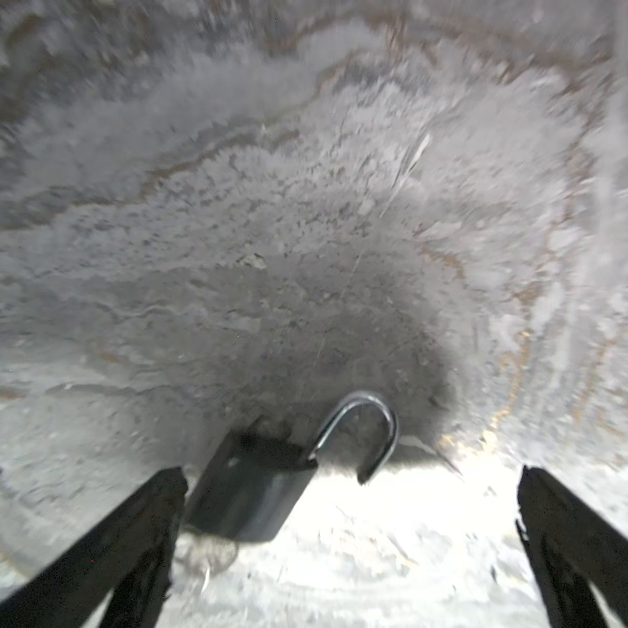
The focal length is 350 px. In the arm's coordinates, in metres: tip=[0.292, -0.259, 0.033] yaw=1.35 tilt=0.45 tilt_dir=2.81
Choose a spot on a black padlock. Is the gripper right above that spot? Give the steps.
Black padlock: pixel (258, 474)
Where the gripper would land: (346, 449)
Offset right in the image ≈ -0.027 m
Offset up in the image ≈ -0.001 m
Image right, in the arm's axes = (cos(yaw), sin(yaw)) = (cos(1.35), sin(1.35)) = (0.219, 0.976)
Image up, in the arm's axes = (-sin(yaw), cos(yaw)) = (-0.976, 0.219)
Move = offset right × image right + offset up × image up = -0.027 × (0.219, 0.976) + (-0.001) × (-0.976, 0.219) = (-0.005, -0.027) m
New position = tip + move = (0.292, -0.259) + (-0.005, -0.027) = (0.287, -0.286) m
Distance to move = √((-0.005)² + (-0.027)²) = 0.027 m
Lined up (within 0.02 m)? 0.027 ≥ 0.02, so no
